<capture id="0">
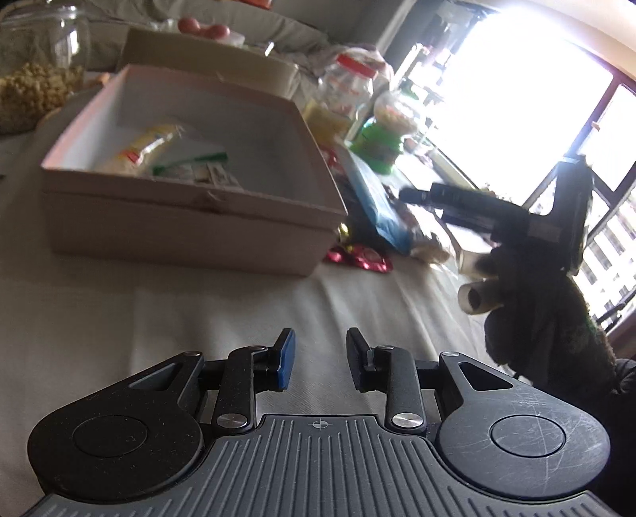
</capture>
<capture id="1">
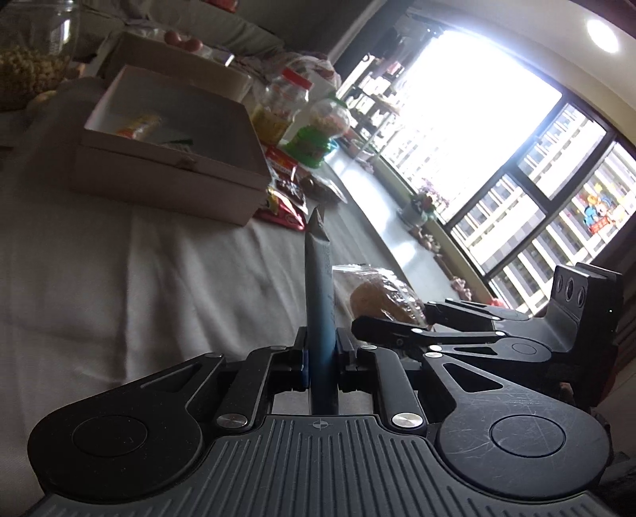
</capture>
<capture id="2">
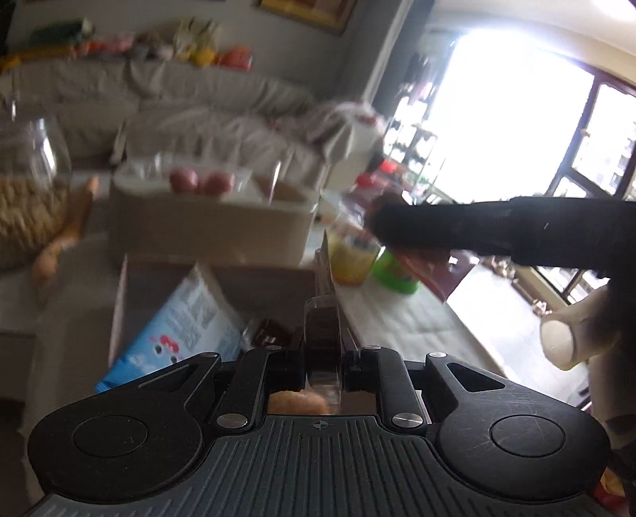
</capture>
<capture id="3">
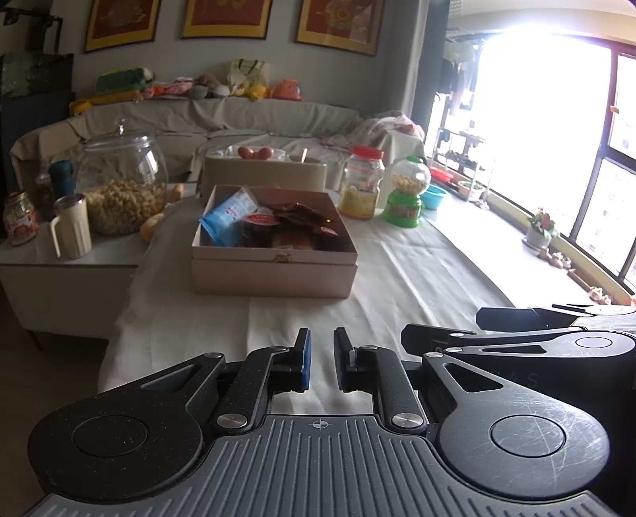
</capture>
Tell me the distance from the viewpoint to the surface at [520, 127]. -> 236.3 cm.
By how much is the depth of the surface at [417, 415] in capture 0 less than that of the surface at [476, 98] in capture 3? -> 256.0 cm.
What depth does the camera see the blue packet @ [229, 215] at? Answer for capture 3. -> 39.6 cm.
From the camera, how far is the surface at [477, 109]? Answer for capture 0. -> 248.6 cm.
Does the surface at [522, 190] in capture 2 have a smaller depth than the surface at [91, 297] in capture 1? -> No.
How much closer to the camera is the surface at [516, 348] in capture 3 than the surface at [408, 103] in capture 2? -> 271.7 cm.
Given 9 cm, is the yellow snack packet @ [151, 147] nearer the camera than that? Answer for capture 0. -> No.
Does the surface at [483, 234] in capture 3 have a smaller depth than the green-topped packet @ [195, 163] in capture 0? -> No.
